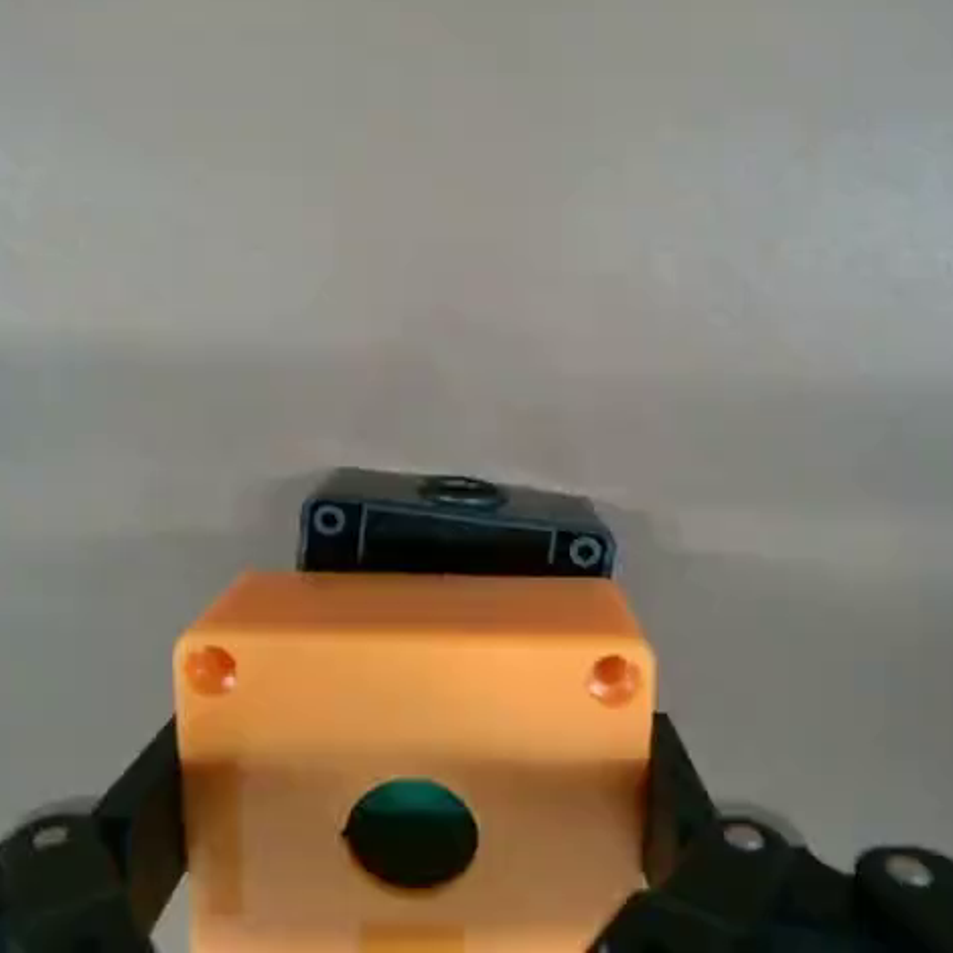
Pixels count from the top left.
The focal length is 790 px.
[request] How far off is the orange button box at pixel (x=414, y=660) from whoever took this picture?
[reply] Looks like 0.123 m.
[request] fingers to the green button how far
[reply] I estimate 0.029 m.
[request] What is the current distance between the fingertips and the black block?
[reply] It measures 0.043 m.
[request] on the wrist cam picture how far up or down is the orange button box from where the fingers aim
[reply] Should be 0.026 m up.
